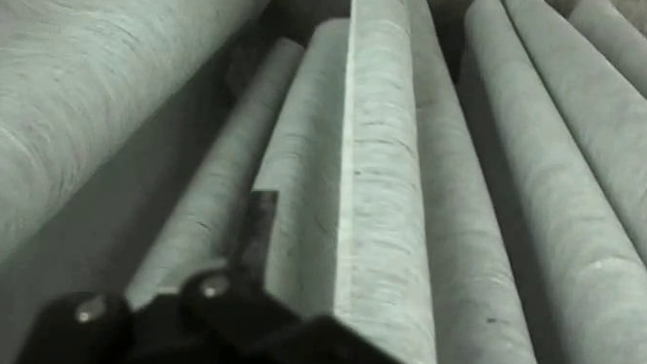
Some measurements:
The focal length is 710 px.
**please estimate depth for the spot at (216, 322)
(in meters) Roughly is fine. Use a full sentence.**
The spot at (216, 322) lies at roughly 0.11 meters from the camera.

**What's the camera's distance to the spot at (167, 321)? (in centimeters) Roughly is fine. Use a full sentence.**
The camera sees the spot at (167, 321) at a depth of 12 centimeters.

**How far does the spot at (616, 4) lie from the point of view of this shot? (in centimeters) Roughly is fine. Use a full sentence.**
The camera sees the spot at (616, 4) at a depth of 125 centimeters.

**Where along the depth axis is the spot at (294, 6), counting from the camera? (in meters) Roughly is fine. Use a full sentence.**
Along the camera's viewing axis, the spot at (294, 6) is 1.31 meters out.

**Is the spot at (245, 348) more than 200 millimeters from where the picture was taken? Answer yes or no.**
No

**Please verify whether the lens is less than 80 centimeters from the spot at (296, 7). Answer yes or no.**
No

